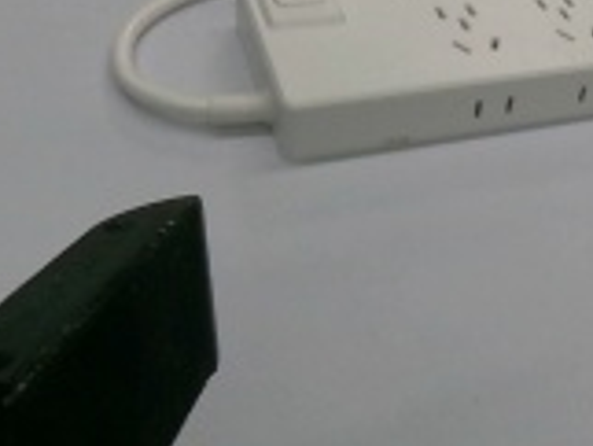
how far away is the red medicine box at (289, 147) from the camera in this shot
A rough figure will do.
not found
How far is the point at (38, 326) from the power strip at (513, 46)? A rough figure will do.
approx. 248 millimetres
